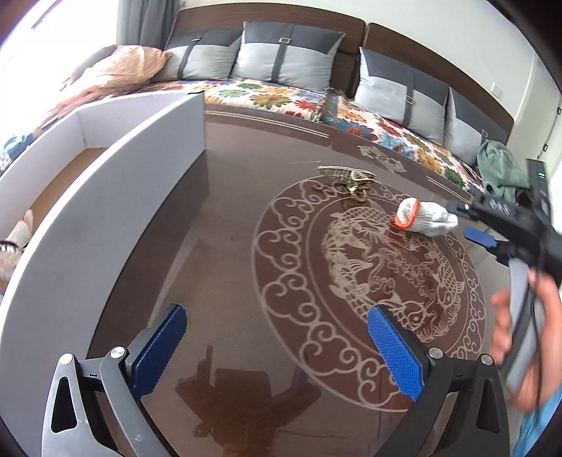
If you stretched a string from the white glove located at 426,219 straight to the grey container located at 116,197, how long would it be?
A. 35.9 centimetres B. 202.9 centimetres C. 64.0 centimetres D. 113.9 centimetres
A. 35.9 centimetres
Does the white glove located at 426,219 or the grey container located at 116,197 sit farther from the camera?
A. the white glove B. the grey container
A. the white glove
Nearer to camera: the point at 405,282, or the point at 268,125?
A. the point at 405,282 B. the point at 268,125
A. the point at 405,282
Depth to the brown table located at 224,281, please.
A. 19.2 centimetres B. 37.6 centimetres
A. 19.2 centimetres
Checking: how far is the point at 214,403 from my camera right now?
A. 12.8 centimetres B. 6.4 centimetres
A. 12.8 centimetres
